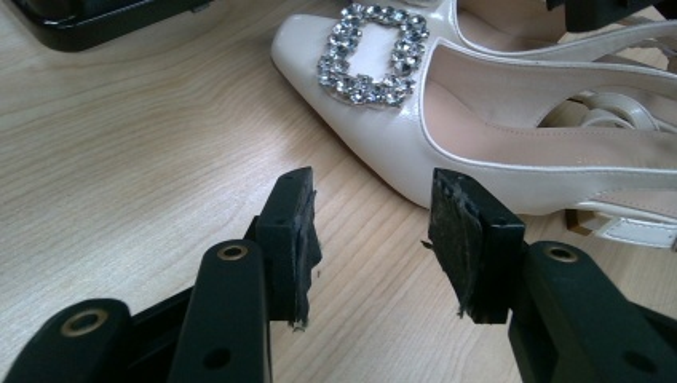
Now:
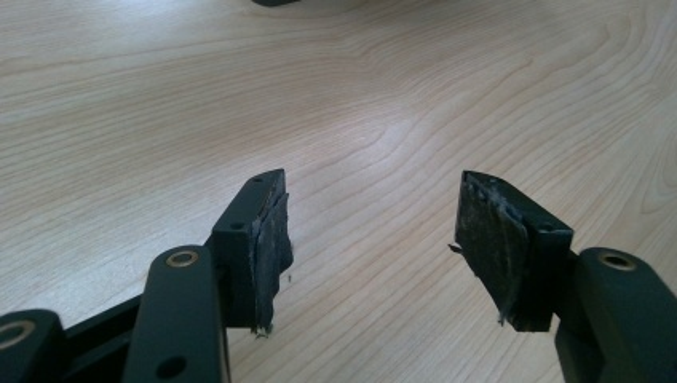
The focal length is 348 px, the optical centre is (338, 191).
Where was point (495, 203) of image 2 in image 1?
on the gripper
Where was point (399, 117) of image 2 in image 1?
[265, 176]
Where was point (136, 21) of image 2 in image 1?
out of view
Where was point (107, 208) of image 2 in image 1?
out of view
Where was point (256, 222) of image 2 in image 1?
on the gripper
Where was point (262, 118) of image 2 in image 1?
[65, 222]
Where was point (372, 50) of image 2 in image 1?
[228, 89]
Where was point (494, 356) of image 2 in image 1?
out of view
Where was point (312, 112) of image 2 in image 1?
[140, 196]
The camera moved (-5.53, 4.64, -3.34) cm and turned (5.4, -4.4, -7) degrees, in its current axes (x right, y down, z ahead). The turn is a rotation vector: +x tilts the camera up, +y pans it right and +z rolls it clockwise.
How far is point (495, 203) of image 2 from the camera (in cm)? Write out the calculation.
Same point in image 1: it moves with the camera, so can't triangulate
Depth ≈ 8.4 cm
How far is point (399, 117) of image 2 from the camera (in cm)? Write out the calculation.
Same point in image 1: (265, 176)
Lens distortion: small
Corrected for the turn = (265, 176) rotated by (-5.4, 4.4, 7) degrees = (293, 202)
Shift in x = 293 - 399 = -106 px
Pixels from centre = 293 - 338 = -45 px
Depth = (focal length * move right - pixels from centre * move ahead) / shift = (348 * (-5.53) - (-45) * (-3.34)) / (-106) = (-1924.44 - 150.3) / (-106) = -2074.74 / (-106) = 19.6 cm
